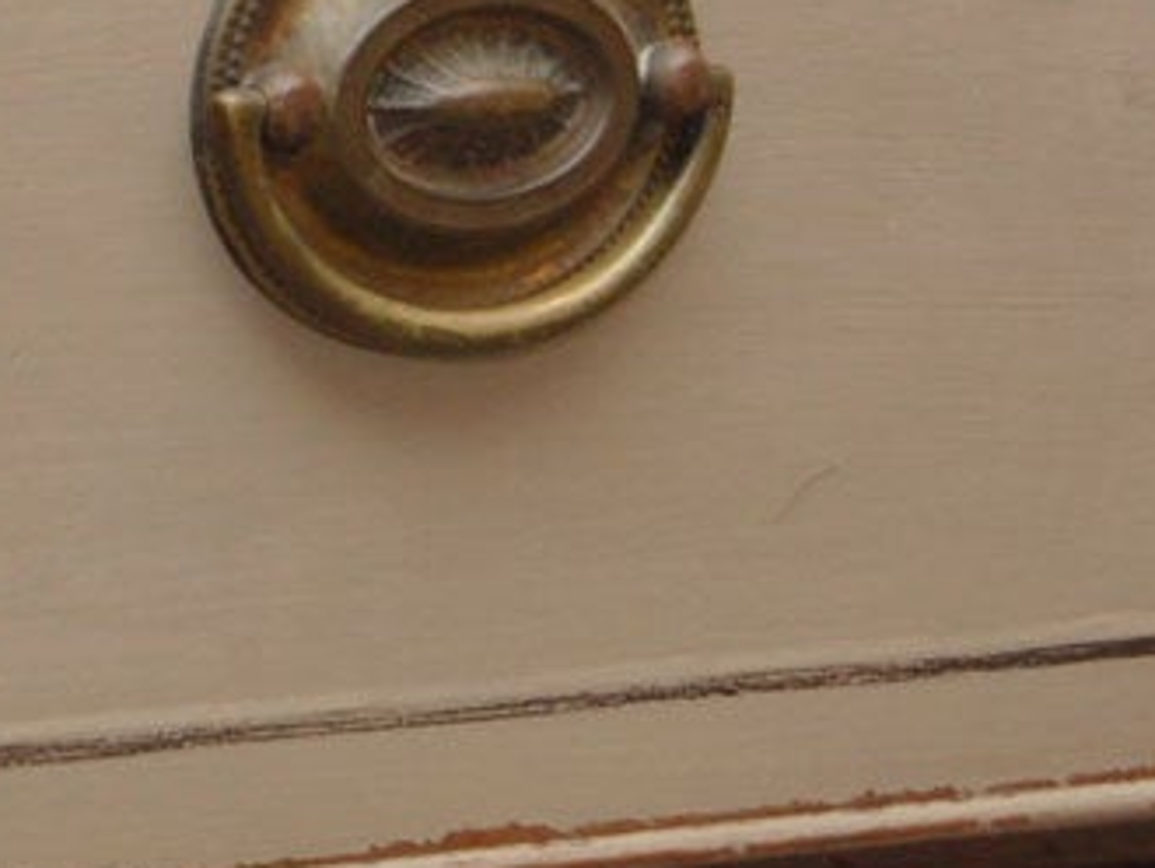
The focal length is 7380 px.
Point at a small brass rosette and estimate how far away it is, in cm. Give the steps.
Location: (456, 103)
Edge pixels: (211, 208), (687, 5)
Apparent size = √((687 − 211)² + (208 − 5)²) = 517 px
Actual size ≈ 5.8 cm
Depth = focal length × actual size / apparent size = 7380 × 5.8 / 517 = 82.8 cm
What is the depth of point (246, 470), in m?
0.824
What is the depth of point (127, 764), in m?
0.818
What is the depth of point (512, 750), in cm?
84.0
